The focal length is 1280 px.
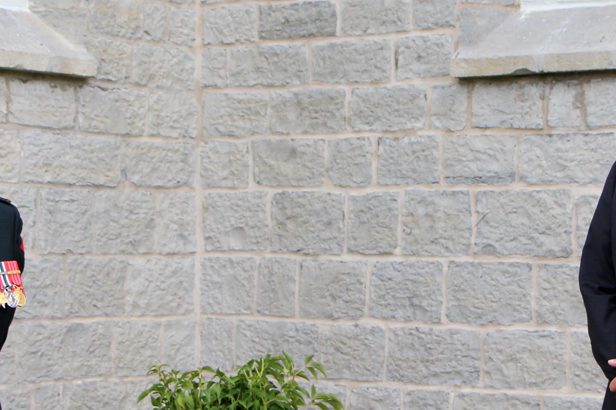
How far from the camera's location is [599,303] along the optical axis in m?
3.45

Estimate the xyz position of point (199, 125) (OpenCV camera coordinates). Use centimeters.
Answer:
(-52, -39, 624)

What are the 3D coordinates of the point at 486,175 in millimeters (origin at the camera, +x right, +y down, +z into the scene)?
(775, -127, 5523)

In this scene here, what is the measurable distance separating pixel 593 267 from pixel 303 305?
2.56m

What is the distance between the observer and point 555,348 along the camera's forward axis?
5.34 metres

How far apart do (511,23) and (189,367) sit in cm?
223

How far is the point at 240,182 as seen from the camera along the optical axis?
6.12m

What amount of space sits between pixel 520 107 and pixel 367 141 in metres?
0.74

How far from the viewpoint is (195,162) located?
6.22 metres

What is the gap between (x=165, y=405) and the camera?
501 centimetres

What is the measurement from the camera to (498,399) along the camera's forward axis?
17.9 ft

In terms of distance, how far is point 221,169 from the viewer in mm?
6156

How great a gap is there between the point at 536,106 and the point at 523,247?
0.60m

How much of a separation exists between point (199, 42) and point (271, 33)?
0.40 metres

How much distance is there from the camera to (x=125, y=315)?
19.5 feet

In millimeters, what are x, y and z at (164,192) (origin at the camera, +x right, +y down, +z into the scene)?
(-683, -60, 6111)

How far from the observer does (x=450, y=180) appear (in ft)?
18.4

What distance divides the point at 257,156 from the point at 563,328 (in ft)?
5.53
